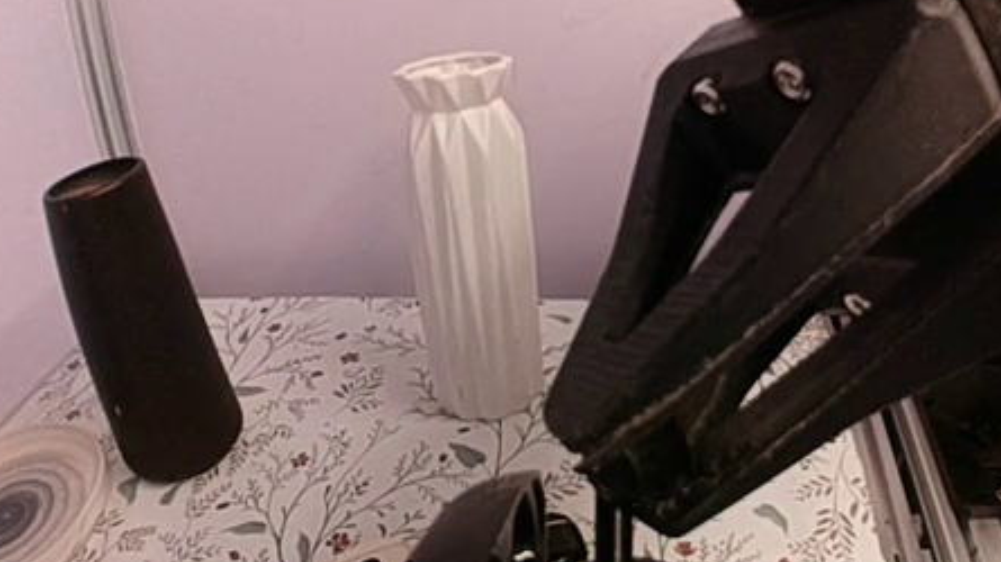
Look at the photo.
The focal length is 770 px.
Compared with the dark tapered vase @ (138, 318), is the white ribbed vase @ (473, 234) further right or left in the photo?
right
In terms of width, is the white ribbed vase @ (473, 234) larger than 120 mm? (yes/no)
No.
